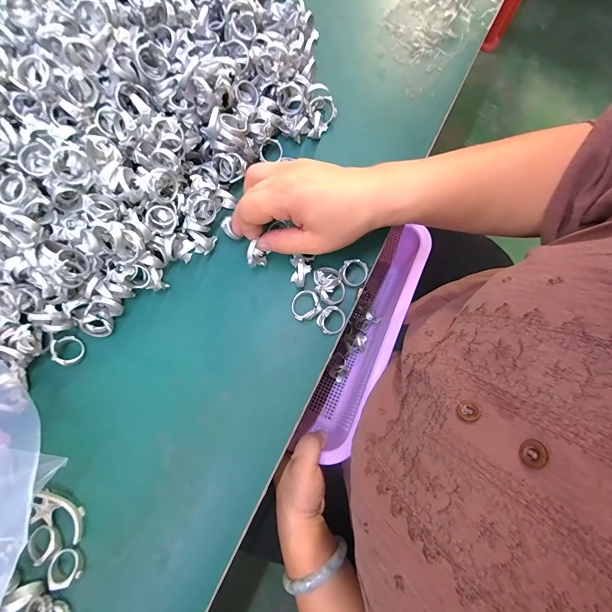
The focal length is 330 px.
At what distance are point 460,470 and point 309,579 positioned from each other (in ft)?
0.681

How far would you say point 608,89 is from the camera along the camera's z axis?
1.202m

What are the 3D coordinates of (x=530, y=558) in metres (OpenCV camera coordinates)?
(0.096, 0.108, 0.140)

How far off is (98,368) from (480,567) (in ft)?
0.978

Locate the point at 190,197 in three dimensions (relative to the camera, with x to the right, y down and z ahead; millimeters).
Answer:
(-100, -93, 284)

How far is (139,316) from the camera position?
0.957ft

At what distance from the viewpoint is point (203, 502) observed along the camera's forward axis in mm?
263

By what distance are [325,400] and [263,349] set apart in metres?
0.169

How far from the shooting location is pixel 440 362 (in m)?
0.216

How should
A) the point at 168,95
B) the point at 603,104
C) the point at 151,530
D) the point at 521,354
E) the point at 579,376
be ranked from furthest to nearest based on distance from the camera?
the point at 603,104
the point at 168,95
the point at 151,530
the point at 521,354
the point at 579,376

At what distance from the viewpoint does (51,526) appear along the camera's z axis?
10.09 inches

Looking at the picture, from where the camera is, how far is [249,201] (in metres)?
0.242

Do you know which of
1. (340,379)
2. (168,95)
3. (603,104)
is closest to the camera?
(168,95)

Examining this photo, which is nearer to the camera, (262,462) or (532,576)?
(532,576)

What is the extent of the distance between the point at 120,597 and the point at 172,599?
4.0 cm

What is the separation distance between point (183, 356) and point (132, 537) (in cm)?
14.2

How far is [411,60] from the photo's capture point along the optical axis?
0.343 metres

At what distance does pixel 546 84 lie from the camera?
1186mm

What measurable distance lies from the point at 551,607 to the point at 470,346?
4.77 inches

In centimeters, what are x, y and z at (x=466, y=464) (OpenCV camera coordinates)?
(8.5, 8.4, 17.3)

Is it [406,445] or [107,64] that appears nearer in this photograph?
[406,445]

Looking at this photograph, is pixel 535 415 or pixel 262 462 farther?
pixel 262 462

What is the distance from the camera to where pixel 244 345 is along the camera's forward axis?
0.288 m
